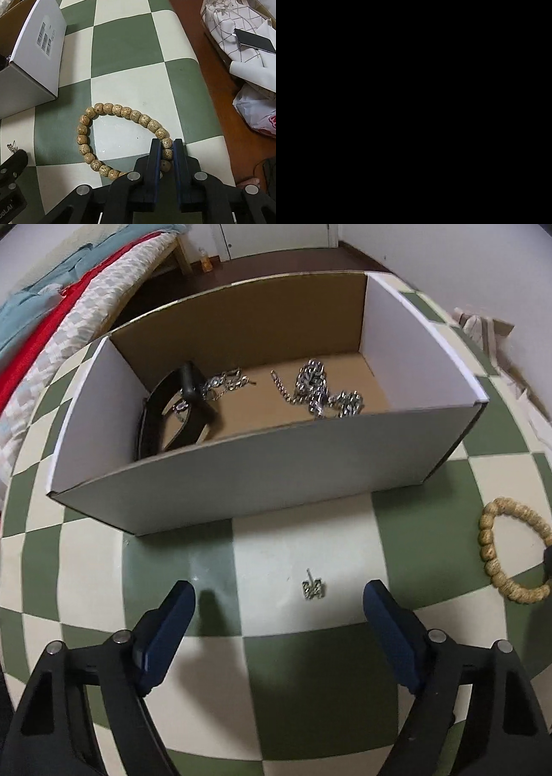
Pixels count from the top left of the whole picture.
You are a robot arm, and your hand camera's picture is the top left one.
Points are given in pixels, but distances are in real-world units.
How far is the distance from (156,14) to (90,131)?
15.2cm

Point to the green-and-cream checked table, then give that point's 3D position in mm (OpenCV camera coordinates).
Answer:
[125, 27], at (-18, -97, 174)

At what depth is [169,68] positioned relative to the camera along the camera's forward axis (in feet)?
0.486

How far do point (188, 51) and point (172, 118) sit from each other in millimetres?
73

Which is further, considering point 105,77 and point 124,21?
point 124,21

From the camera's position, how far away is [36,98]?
0.147 meters

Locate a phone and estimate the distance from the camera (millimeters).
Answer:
(253,40), 393 millimeters

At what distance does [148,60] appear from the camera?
0.507ft

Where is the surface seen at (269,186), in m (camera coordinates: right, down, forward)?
(0.446, 0.282, 0.401)

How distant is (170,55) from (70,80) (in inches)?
4.19

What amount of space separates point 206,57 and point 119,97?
2.003 feet

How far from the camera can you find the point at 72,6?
21.1 cm

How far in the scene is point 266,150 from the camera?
1.511ft

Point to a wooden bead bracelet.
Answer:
[119, 114]

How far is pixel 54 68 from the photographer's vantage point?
0.514 feet

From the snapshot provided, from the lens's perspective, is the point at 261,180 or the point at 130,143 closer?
the point at 130,143

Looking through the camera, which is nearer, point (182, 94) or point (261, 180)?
point (182, 94)

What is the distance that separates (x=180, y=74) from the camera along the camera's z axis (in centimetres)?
14.5

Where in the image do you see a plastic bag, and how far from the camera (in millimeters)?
(272,118), 373 millimeters

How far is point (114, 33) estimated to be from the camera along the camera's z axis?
0.174 m

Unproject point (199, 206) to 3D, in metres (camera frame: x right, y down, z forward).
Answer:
(0.025, 0.043, 0.061)
